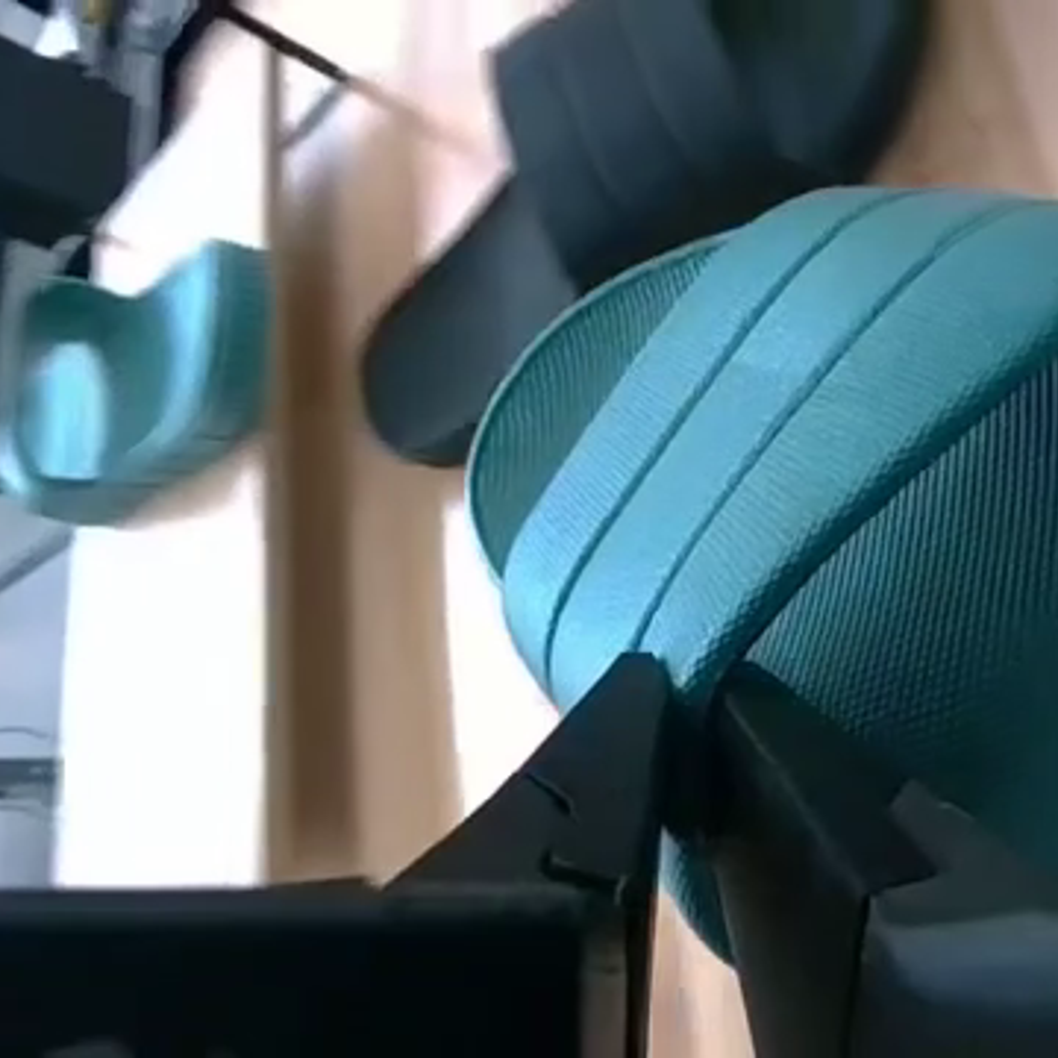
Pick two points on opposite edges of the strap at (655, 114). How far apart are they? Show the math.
Physical span ≈ 6.6 cm
Edge pixels: (521, 187), (733, 73)
Apparent span = √((733 - 521)² + (187 - 73)²) = 241 px
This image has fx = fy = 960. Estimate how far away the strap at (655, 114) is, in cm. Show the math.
Distance = focal length × physical span / apparent span = 960 × 6.6 / 241 = 26.3 cm
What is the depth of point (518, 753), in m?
0.326
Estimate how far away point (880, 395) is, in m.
0.101
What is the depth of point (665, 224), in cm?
26.0
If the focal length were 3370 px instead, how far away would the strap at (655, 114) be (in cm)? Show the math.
Distance = focal length × physical span / apparent span = 3370 × 6.6 / 241 = 92.3 cm
